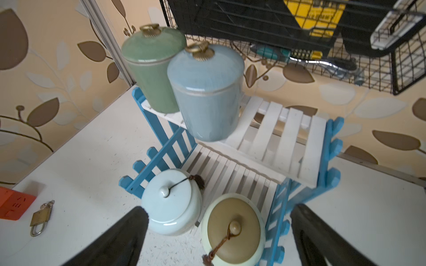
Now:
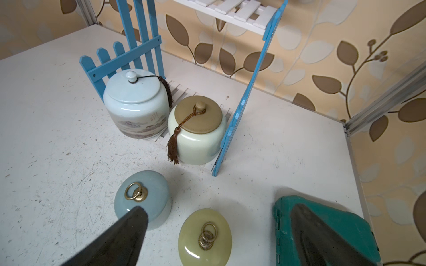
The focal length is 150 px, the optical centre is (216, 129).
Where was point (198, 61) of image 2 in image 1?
hidden
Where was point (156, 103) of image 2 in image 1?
[188, 213]
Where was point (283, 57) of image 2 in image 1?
[329, 111]
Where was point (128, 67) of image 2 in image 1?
[163, 163]
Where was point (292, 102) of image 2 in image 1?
[343, 154]
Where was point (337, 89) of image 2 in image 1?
[414, 146]
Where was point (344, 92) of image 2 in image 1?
[424, 150]
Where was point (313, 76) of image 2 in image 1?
[375, 131]
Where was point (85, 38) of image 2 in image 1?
[126, 103]
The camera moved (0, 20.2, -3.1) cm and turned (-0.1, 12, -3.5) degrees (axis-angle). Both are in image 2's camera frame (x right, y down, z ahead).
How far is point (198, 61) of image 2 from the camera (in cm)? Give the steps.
Match in image 1: hidden, so can't triangulate
Depth by eye ≈ 61.2 cm
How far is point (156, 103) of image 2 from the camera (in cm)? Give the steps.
Match in image 1: (188, 213)
Lens distortion: small, but non-square pixels can throw off triangulation
Depth by eye ≈ 30.9 cm
